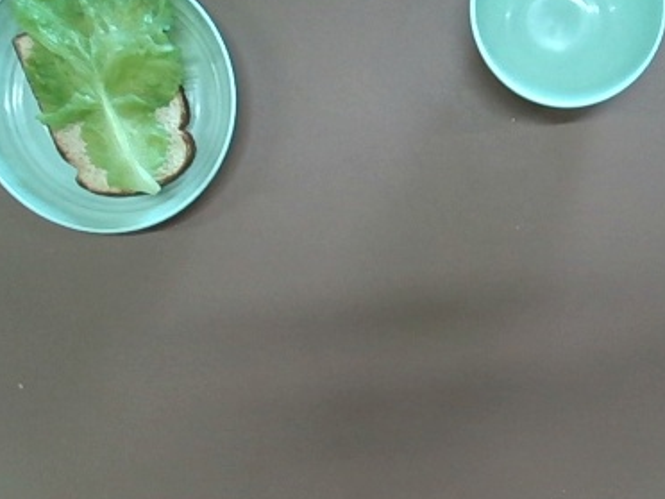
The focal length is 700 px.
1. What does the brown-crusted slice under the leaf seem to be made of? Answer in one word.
Bread
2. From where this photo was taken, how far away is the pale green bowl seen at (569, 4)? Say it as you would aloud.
forty-nine centimetres
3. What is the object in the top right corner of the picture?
It is an empty pale green bowl, partly cut off by the edge of the picture.
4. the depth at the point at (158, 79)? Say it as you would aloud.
fifty-three centimetres
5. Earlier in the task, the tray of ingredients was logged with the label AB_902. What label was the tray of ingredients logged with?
The label AB_902
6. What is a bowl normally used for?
A bowl is normally used for holding or serving food.
